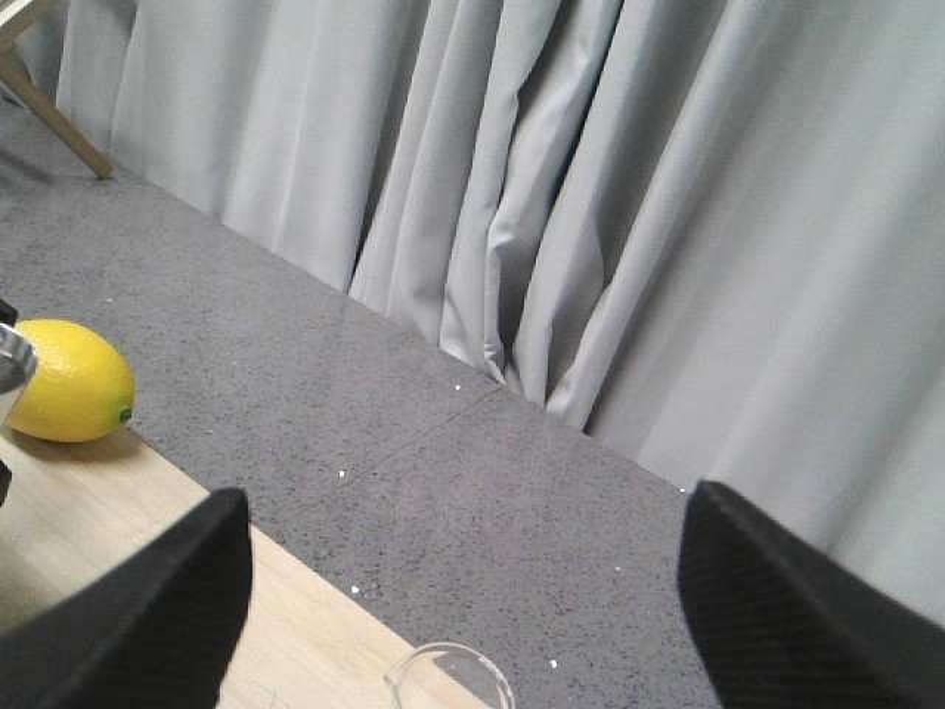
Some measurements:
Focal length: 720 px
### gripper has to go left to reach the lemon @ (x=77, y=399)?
Yes.

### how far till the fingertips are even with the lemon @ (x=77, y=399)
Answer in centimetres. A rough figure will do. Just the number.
26

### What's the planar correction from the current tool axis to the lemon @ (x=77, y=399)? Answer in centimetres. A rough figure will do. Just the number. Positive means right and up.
(-21, -10)

